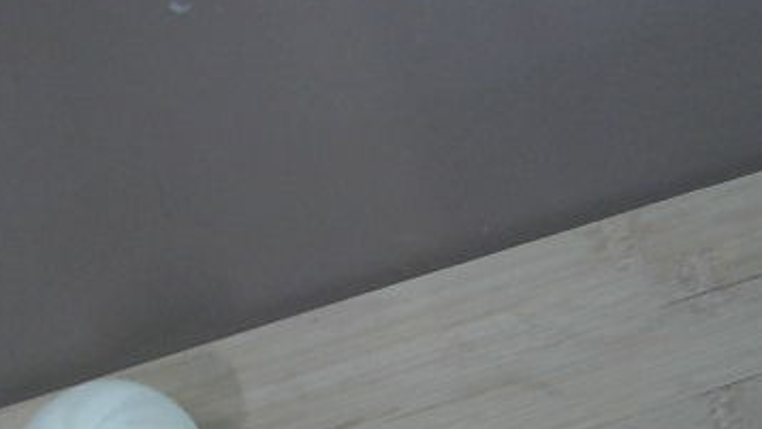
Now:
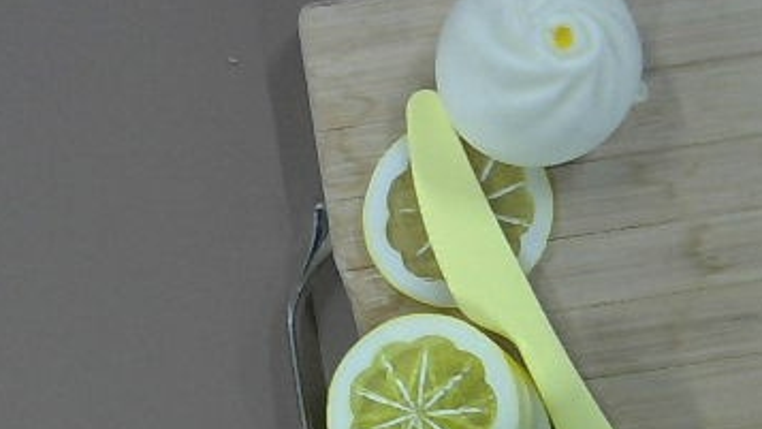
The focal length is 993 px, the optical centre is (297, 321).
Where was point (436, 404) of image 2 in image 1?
out of view
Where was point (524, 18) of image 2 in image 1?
out of view
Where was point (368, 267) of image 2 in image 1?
out of view
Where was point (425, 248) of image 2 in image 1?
out of view
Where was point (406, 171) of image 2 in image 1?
out of view
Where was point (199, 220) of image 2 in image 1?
out of view
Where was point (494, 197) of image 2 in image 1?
out of view
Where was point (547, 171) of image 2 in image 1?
out of view
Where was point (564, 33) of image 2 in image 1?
out of view
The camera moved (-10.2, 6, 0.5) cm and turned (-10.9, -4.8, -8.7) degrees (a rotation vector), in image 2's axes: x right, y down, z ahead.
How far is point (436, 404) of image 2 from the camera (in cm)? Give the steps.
Match in image 1: out of view, so can't triangulate
Depth by eye ≈ 29.2 cm
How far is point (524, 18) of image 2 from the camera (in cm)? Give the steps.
Match in image 1: out of view, so can't triangulate
Depth by eye ≈ 26.9 cm
